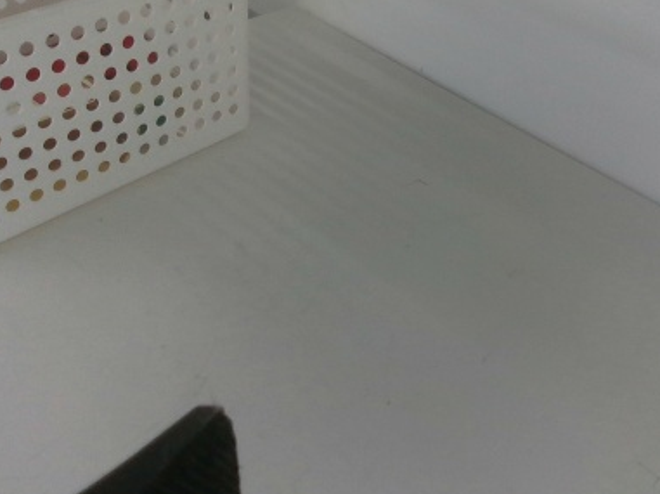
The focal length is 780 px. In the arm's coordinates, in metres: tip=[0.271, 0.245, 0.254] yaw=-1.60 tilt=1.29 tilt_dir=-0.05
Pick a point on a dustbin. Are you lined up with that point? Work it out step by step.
Dustbin: at (71, 103)
Where the gripper would land if lowered straight down: below the image
Offset right in the image ≈ -0.215 m
Offset up in the image ≈ 0.354 m
Image right, in the arm's axes = (cos(yaw), sin(yaw)) = (cos(-1.60), sin(-1.60)) = (-0.029, -1.000)
Image up, in the arm's axes = (-sin(yaw), cos(yaw)) = (1.000, -0.029)
Move = offset right · image right + offset up · image up = -0.215 · (-0.029, -1.000) + 0.354 · (1.000, -0.029) = (0.360, 0.205) m
New position = tip + move = (0.271, 0.245) + (0.360, 0.205) = (0.631, 0.450) m
Length of the move = √(0.360² + 0.205²) = 0.414 m
Lined up (within 0.02 m)? 0.414 ≥ 0.02, so no
